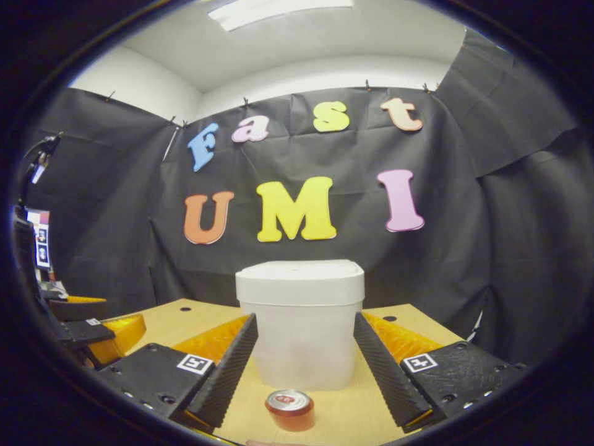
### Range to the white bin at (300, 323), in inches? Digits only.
10.4

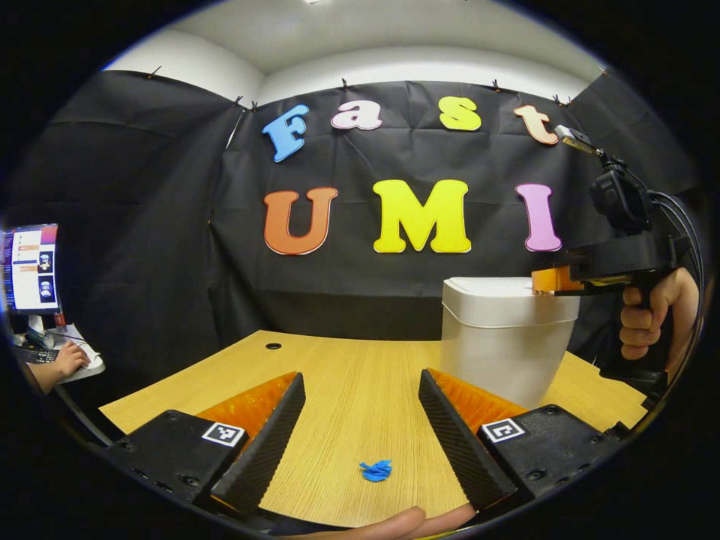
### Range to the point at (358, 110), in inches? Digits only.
32.1

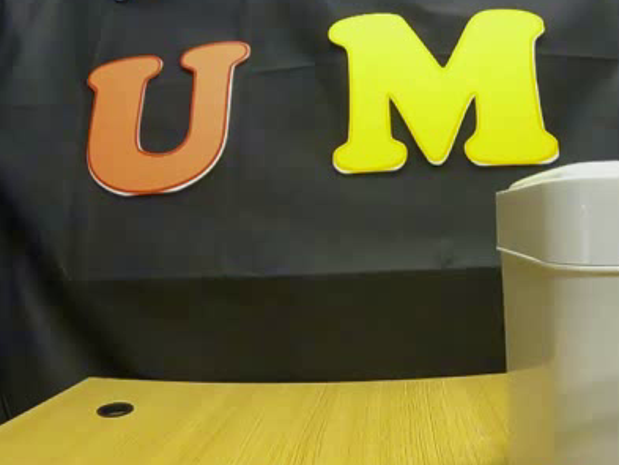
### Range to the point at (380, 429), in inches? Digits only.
18.9

